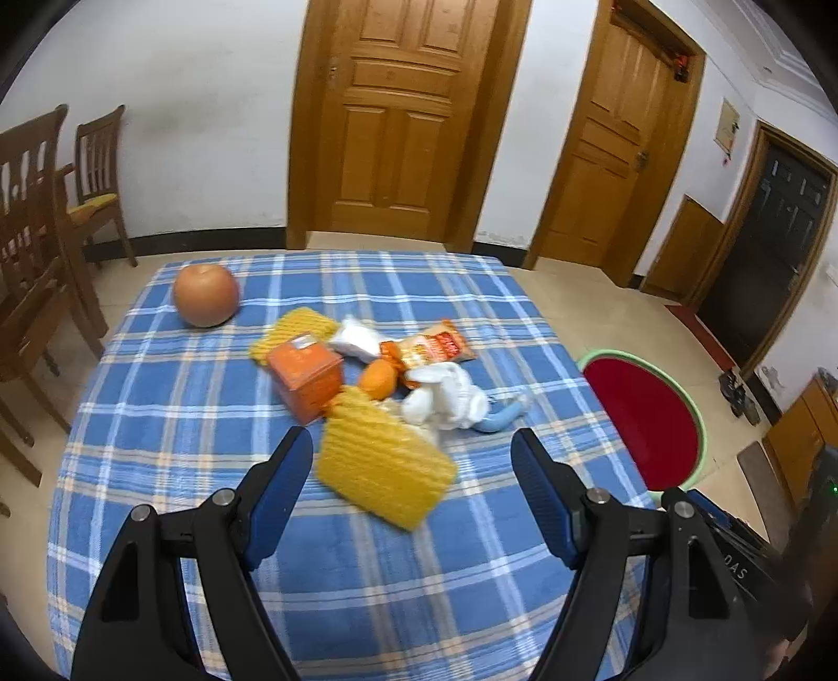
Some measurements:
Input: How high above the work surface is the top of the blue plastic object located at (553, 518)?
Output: ~14.8 cm
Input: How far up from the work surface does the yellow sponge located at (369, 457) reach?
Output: ~7.6 cm
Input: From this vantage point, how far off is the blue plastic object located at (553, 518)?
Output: ~7.3 cm
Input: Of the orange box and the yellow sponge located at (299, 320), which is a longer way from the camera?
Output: The yellow sponge
